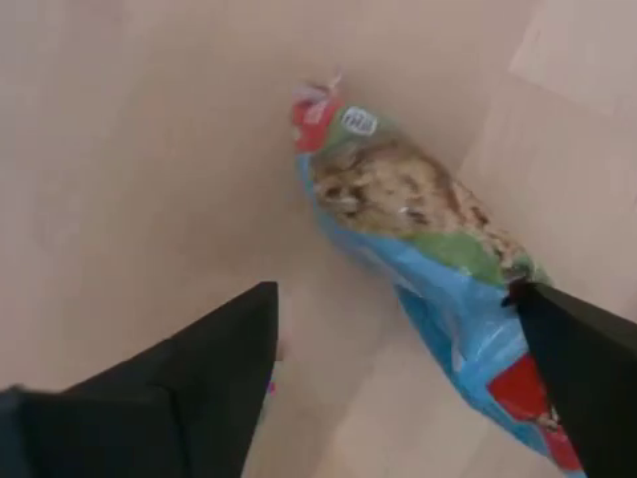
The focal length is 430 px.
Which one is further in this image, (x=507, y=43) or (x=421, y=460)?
(x=421, y=460)

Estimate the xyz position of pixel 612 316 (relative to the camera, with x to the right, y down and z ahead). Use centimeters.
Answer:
(5.8, 1.5, 7.9)

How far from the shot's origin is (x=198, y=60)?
0.111m

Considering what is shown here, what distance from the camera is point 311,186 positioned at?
9.4cm

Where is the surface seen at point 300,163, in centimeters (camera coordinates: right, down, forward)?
(-0.4, -1.7, 9.6)

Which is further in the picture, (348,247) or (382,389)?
(382,389)

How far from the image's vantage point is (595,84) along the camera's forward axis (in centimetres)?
10.9

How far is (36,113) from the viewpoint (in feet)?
0.378

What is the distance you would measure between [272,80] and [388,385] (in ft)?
0.317

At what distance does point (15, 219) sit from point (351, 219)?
0.095 metres

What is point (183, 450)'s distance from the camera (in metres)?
0.066

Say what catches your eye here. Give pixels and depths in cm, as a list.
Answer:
- blue-and-green shiny wrapped granola bar (425, 227): 9.0 cm

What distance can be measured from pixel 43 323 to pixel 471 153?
0.132 metres

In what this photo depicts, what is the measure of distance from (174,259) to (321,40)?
72 millimetres

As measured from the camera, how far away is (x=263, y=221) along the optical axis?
12.1 cm

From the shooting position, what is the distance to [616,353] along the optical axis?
6.6 centimetres

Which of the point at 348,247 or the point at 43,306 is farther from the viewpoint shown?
the point at 43,306

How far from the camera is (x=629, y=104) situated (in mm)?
110
